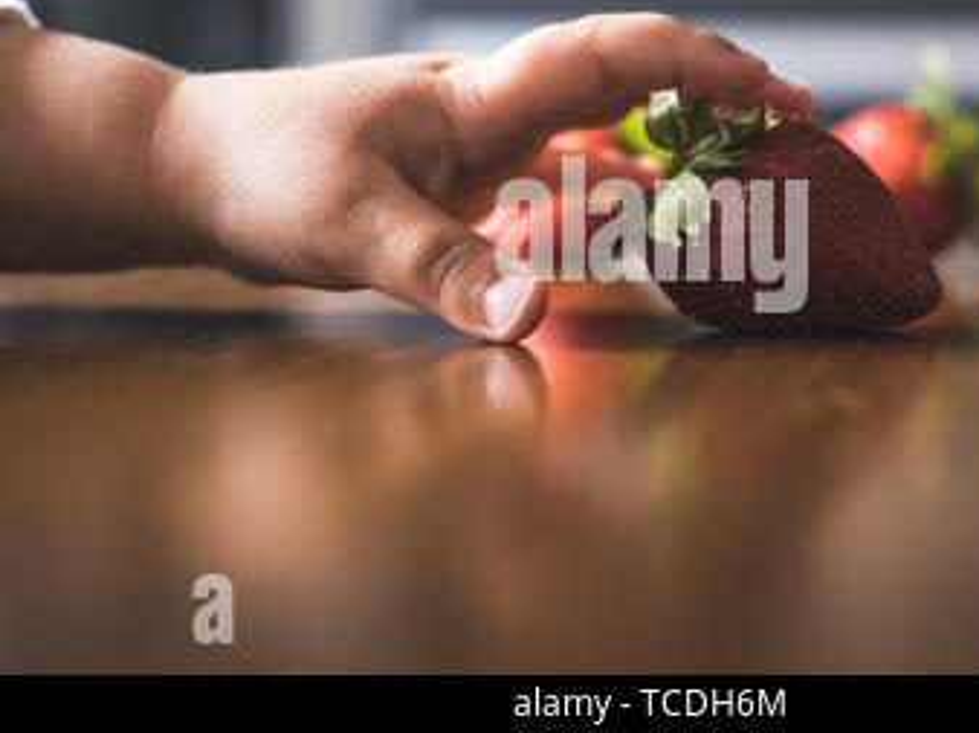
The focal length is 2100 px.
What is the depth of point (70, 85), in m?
0.261
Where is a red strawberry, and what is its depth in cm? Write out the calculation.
Pixel: (838, 224)
Endpoints: (650, 120), (922, 314)
Apparent size = sqrt((922 - 650)**2 + (314 - 120)**2) = 334 px
True size ~ 4.1 cm
Distance from the camera = focal length * true size / apparent size = 2100 * 4.1 / 334 = 25.8 cm
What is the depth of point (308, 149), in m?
0.251
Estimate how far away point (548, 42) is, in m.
0.254
